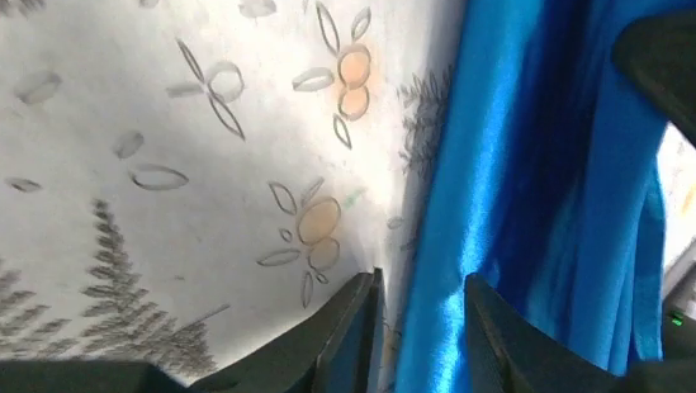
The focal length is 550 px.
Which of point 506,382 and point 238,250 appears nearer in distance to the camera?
point 506,382

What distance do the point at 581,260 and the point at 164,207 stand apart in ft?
0.40

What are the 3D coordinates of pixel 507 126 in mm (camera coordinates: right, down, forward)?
(43, -19, 143)

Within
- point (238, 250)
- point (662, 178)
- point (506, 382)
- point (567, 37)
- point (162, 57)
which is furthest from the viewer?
point (662, 178)

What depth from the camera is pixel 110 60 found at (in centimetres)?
9.1

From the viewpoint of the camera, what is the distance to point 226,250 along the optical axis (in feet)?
0.39

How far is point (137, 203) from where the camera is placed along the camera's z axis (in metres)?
0.10

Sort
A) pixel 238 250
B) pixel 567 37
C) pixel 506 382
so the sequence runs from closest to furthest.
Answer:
pixel 506 382
pixel 238 250
pixel 567 37

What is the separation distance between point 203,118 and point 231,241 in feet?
0.09

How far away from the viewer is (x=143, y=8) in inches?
3.59

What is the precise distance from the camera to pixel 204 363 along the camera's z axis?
0.12m

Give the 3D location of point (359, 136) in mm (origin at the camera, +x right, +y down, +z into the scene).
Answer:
(3, -14, 132)

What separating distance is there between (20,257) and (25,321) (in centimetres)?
1.1

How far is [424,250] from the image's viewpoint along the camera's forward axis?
0.516 ft

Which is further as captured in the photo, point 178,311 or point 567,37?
point 567,37

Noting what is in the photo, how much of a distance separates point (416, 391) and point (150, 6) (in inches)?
5.22

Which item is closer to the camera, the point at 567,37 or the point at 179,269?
the point at 179,269

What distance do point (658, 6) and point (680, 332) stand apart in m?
0.39

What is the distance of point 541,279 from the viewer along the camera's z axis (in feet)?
0.60

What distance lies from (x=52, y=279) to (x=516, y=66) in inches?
4.37

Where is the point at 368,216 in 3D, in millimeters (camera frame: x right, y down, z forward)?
(6, 5, 144)

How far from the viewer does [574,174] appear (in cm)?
16.8

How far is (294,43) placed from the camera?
0.11 m
